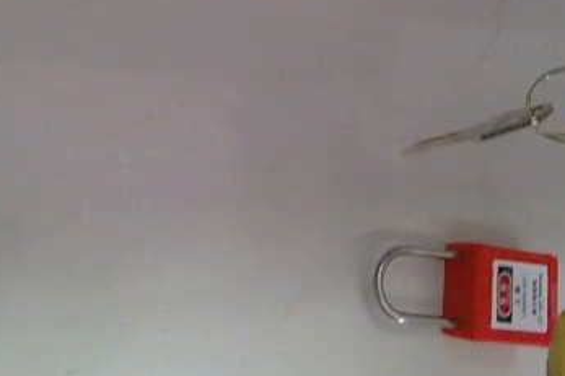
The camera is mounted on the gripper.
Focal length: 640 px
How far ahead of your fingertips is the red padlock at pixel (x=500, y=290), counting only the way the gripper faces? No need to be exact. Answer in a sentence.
Counting only the direction the gripper points, the red padlock at pixel (x=500, y=290) is ahead of the jaw tips by 0.13 meters.
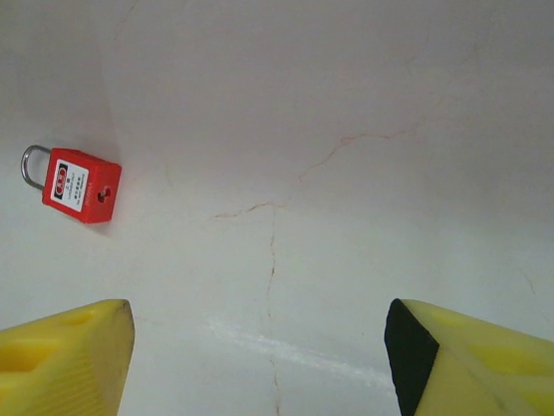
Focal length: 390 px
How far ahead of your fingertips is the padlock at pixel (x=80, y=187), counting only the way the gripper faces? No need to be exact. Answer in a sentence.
Counting only the direction the gripper points, the padlock at pixel (x=80, y=187) is ahead of the jaw tips by 0.14 meters.
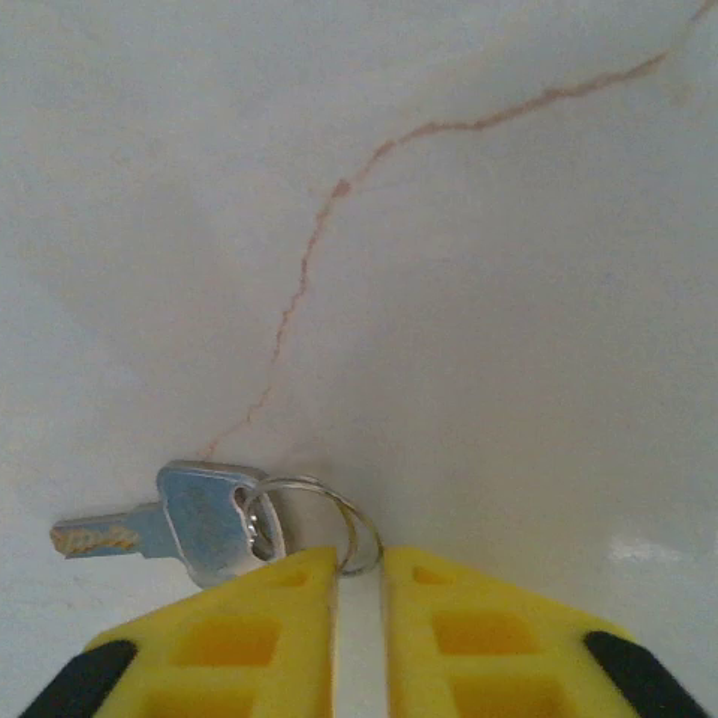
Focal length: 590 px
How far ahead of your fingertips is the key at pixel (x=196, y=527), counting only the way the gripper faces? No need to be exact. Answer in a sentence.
Counting only the direction the gripper points, the key at pixel (x=196, y=527) is ahead of the jaw tips by 0.01 meters.
